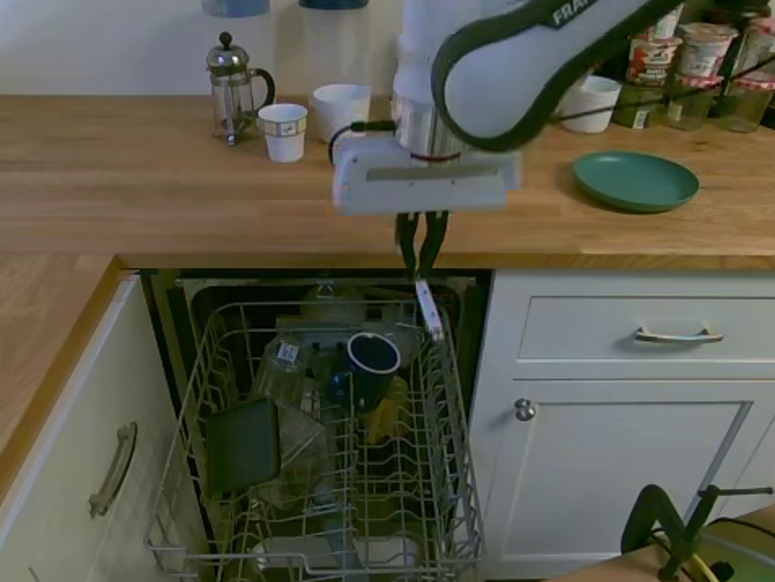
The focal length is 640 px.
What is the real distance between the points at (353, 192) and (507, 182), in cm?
16.9
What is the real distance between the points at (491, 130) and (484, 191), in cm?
20.6
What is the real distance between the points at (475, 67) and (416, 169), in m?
0.199
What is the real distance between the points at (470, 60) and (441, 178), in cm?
20.6
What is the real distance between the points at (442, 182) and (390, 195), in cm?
5.7
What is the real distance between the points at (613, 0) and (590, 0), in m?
0.014
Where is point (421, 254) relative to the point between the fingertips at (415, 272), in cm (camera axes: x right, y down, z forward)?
0.6, -2.0, -1.9
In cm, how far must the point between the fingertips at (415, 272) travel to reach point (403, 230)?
7.3
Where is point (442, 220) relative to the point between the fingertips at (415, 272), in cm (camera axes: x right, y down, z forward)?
2.5, -5.4, -5.6
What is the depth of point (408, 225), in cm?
71.5
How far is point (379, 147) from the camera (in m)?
0.644
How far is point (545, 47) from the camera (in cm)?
44.9
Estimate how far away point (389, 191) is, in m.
0.675
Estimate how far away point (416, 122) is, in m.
0.614
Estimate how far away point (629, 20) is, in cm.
42.1
